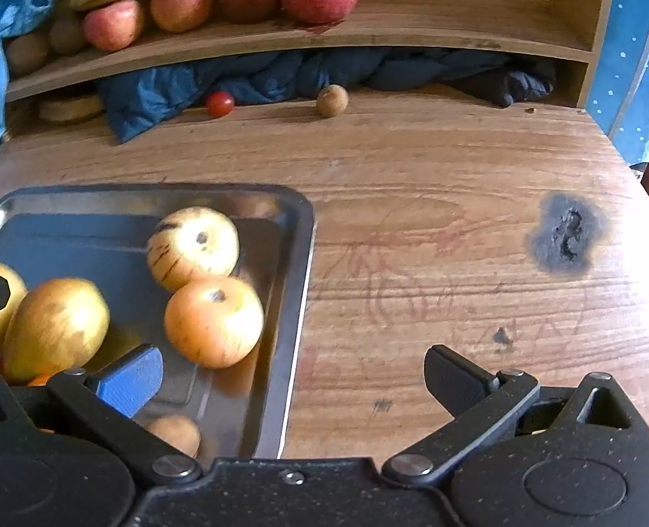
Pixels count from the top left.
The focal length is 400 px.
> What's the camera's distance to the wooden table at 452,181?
around 283 millimetres
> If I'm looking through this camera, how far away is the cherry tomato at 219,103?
around 342 millimetres
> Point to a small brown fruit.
332,100
